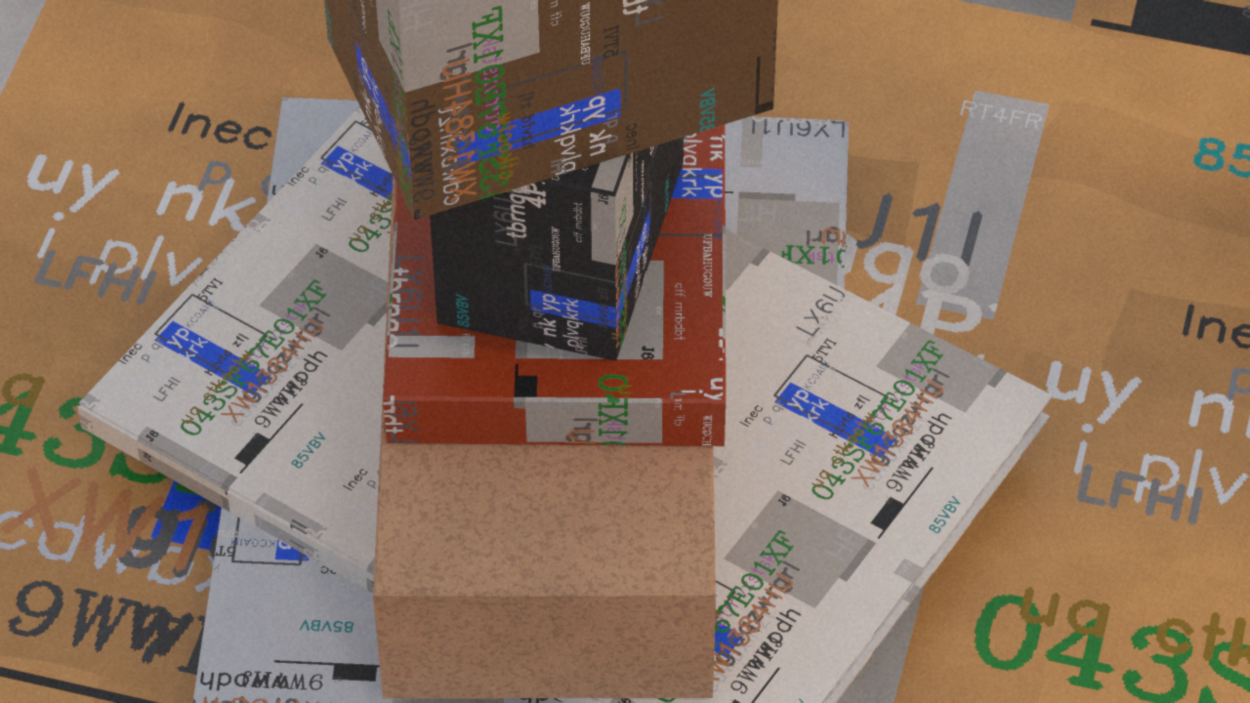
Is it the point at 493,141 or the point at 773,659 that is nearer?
the point at 493,141

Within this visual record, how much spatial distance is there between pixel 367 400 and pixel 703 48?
0.192 metres

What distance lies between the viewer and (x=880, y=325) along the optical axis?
1.078 meters

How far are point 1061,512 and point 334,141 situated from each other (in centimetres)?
23.8

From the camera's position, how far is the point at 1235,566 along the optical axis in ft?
3.472

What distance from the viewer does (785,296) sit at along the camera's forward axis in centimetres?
108.5

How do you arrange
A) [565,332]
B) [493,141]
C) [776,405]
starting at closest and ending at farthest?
[493,141] → [565,332] → [776,405]

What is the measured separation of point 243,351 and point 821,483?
6.58 inches

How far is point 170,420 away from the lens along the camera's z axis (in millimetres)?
1058

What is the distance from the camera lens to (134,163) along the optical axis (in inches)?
45.23

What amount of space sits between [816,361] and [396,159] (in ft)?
0.627

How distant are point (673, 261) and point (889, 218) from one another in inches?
5.84

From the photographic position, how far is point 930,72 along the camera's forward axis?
3.840ft

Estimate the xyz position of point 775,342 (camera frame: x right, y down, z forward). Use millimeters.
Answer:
(42, -3, 1075)

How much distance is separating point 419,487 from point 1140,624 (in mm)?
208

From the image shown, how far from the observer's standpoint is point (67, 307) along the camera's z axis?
3.659 ft

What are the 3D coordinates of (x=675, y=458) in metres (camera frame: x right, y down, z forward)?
(0.013, 0.028, 0.989)

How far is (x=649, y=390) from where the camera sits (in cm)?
97.7

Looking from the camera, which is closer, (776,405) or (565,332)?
(565,332)

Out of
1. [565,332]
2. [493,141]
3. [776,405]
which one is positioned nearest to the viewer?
[493,141]

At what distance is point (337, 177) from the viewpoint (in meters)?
1.112

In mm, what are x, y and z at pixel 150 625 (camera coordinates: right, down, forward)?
(-130, 75, 1047)

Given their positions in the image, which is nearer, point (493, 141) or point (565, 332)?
point (493, 141)
